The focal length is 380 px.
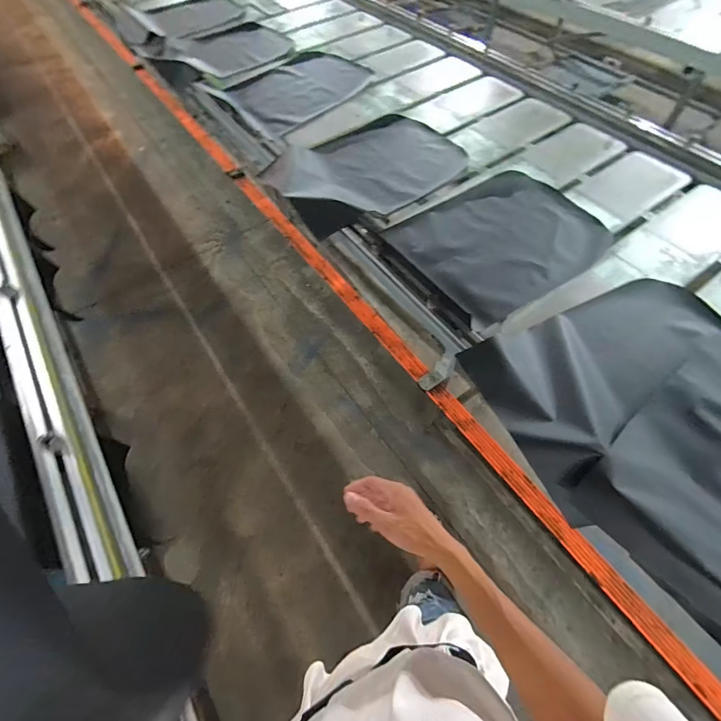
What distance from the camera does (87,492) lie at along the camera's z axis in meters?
0.725

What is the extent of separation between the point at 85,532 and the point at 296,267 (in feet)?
5.392

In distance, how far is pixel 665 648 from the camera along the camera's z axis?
0.829 m

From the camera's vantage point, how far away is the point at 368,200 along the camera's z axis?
1.162 m

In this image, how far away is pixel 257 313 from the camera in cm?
198.2

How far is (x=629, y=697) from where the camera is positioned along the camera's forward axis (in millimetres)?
286

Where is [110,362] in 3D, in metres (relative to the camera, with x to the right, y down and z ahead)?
(-1.197, 0.011, 1.813)

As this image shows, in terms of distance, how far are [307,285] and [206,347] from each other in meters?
0.605

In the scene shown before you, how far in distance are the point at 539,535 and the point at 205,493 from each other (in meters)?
1.236

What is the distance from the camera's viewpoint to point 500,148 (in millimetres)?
1310

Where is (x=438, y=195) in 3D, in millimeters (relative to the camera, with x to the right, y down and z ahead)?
(244, -515, 1184)

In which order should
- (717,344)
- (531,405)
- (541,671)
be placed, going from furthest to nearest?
(717,344)
(531,405)
(541,671)

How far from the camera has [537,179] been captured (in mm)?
1197

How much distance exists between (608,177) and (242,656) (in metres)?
1.915

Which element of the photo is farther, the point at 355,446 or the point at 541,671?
the point at 355,446

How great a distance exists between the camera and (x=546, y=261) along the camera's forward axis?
1.022 metres

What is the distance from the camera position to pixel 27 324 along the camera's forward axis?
95.7 centimetres

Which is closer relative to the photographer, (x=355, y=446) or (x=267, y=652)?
(x=267, y=652)

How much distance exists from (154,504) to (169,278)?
124.4 centimetres

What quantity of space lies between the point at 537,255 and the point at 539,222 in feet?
0.419

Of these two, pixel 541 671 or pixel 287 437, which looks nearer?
pixel 541 671

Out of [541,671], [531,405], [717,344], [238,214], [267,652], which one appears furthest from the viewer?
[238,214]

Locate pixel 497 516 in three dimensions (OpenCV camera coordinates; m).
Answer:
(0.519, 0.589, 1.428)
